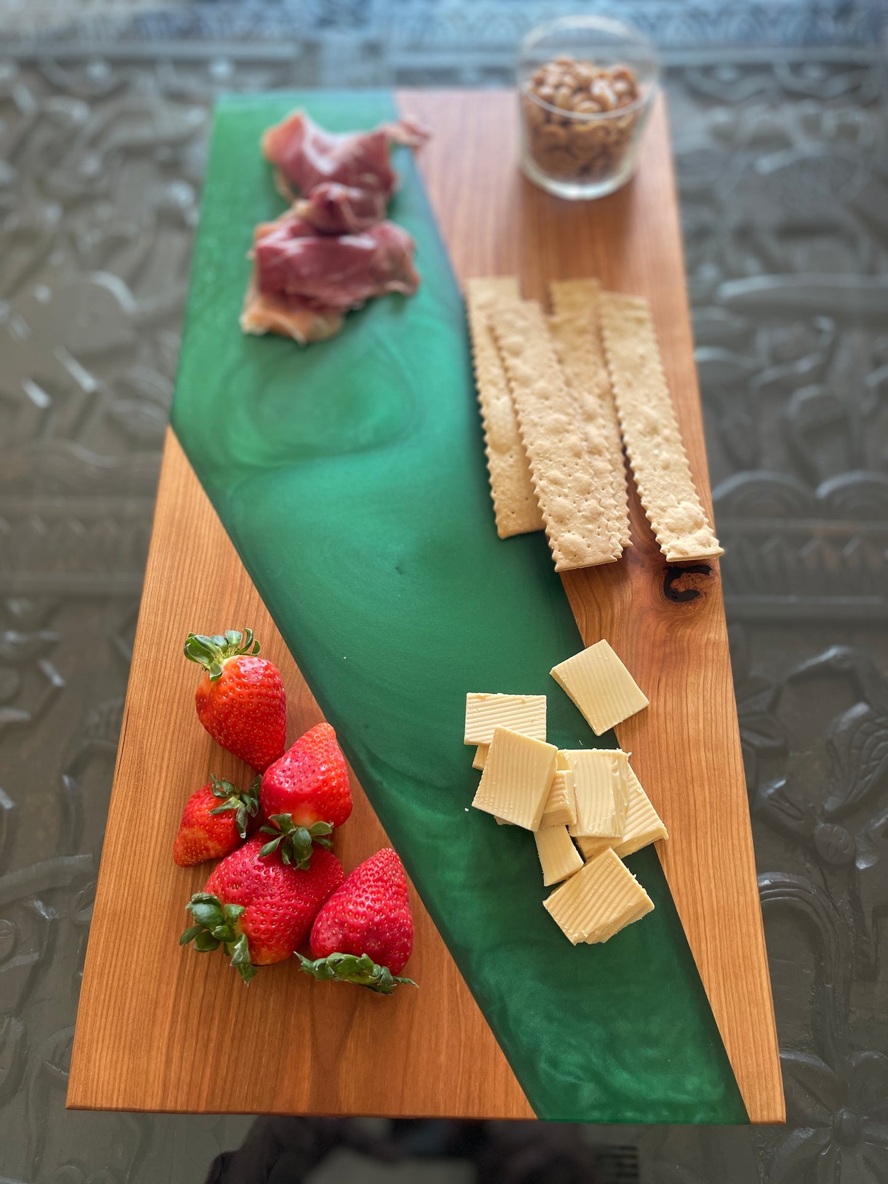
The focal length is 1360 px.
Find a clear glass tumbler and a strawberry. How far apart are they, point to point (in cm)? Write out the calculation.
Clear glass tumbler: pixel (584, 104), depth: about 64.4 cm
Strawberry: pixel (259, 906), depth: about 50.1 cm
Offset in the image plane: about 37.1 cm
Depth offset = 64.4 - 50.1 = 14.3 cm
Total distance = sqrt(offset in the image plane^2 + depth offset^2) = sqrt(37.1^2 + 14.3^2) = 39.8 cm
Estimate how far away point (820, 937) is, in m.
0.599
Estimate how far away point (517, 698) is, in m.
0.552
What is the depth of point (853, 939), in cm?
59.9
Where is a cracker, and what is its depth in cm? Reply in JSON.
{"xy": [552, 438], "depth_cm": 59.5}
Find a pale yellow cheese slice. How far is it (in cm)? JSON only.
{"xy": [516, 778], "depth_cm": 53.3}
